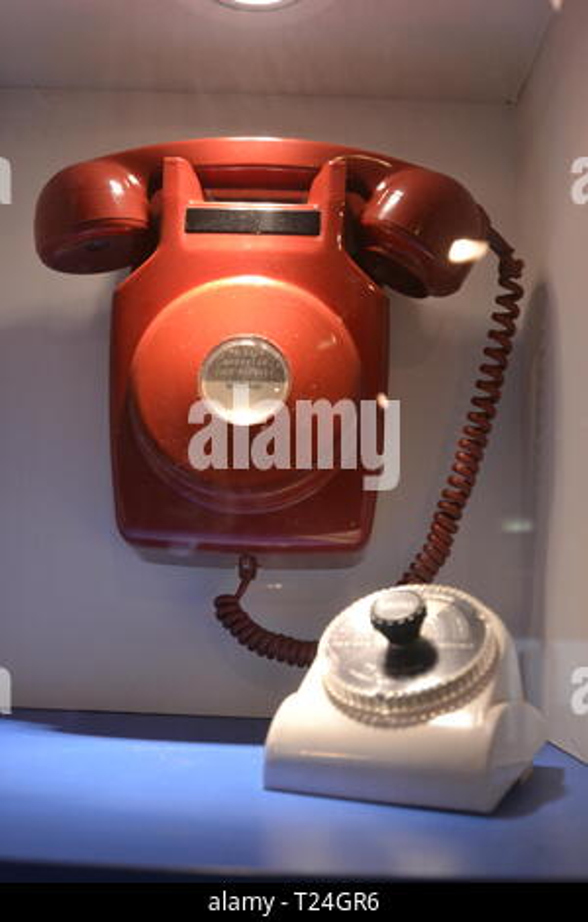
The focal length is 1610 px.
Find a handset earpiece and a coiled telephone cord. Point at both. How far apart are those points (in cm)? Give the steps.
Handset earpiece: at (420, 232), depth ~ 79.4 cm
Coiled telephone cord: at (449, 491), depth ~ 82.0 cm
Difference in the image plane ~ 12.9 cm
Depth difference = 82.0 - 79.4 = 2.6 cm
Straight-line distance = sqrt(difference in the image plane**2 + depth difference**2) = sqrt(12.9**2 + 2.6**2) = 13.2 cm
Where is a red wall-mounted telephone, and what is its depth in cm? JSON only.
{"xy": [283, 314], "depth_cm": 77.6}
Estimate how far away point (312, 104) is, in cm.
90.8
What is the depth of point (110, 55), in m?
0.878
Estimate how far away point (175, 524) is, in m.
0.784
